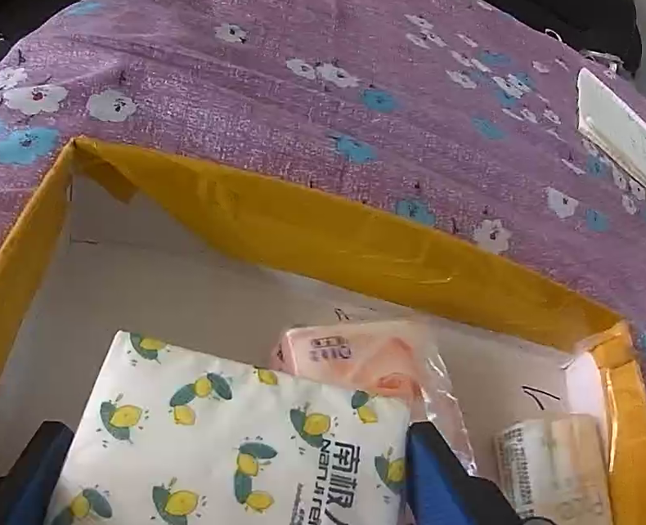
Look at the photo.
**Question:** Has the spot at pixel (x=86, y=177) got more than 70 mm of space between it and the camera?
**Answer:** Yes

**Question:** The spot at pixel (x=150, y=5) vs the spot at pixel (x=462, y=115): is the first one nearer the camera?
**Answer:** Yes

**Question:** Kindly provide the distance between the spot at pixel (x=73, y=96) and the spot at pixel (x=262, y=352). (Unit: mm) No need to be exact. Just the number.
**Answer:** 136

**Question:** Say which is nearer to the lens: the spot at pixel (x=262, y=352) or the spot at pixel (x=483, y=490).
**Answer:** spot at pixel (x=483, y=490)

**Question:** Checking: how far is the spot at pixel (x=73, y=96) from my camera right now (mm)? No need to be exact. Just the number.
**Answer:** 189

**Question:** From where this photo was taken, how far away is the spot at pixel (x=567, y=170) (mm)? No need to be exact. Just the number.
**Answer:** 347

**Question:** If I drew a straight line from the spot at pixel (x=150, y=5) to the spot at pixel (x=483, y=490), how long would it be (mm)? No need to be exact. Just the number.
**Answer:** 293

